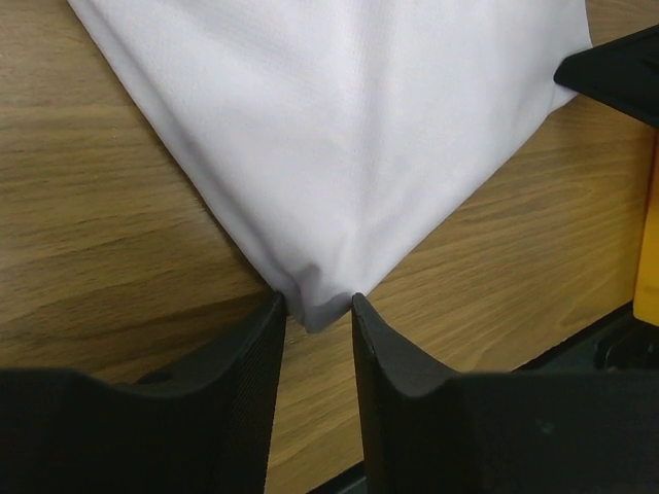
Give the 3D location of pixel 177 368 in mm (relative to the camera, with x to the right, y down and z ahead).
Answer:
(-31, 23, 80)

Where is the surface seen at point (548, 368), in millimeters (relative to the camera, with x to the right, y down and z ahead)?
(160, 87, 296)

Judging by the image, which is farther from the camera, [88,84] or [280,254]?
[280,254]

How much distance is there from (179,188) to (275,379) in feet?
0.22

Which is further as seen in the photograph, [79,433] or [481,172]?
[481,172]

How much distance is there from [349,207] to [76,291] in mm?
94

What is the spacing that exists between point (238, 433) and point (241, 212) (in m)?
0.07

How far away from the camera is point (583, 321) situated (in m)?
0.32

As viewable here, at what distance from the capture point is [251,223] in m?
0.13

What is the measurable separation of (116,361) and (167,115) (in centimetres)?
7.6

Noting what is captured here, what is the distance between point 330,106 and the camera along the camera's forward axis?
0.14 meters

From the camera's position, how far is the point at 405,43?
0.504ft

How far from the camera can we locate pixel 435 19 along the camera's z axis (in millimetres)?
159

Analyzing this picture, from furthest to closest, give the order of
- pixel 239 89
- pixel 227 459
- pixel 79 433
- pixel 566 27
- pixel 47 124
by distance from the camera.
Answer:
pixel 566 27, pixel 239 89, pixel 47 124, pixel 227 459, pixel 79 433

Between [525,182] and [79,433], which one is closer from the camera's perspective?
[79,433]

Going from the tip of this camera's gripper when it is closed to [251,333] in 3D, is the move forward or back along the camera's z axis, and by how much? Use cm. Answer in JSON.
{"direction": "back", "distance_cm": 4.7}

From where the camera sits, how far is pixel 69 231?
0.360ft

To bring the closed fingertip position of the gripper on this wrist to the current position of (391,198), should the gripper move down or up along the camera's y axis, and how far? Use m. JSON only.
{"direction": "up", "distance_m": 0.041}

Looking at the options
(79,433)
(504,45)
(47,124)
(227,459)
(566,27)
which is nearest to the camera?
(79,433)

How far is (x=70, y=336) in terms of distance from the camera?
0.12 m

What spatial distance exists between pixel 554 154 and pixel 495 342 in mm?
119

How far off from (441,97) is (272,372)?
0.13 m

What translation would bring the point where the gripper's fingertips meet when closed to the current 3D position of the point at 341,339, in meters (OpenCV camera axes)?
(0.010, 0.019, 0.025)

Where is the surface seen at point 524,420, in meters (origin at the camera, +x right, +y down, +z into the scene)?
(0.015, 0.013, 0.031)

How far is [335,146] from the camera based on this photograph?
5.75 inches

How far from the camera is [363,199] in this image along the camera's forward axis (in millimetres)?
157

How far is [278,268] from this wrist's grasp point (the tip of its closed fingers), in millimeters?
19
